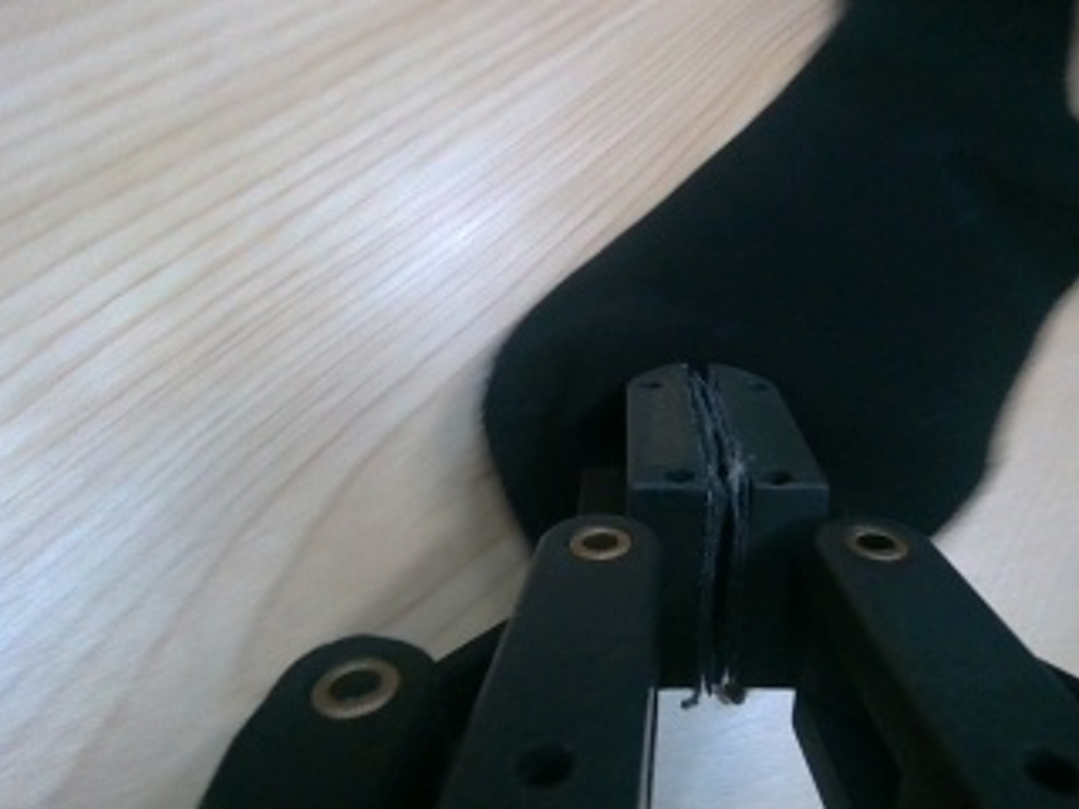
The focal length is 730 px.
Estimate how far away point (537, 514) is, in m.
0.106
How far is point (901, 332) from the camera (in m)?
0.146
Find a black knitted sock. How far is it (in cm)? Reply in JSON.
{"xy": [851, 264], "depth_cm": 15.2}
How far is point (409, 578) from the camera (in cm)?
10.4
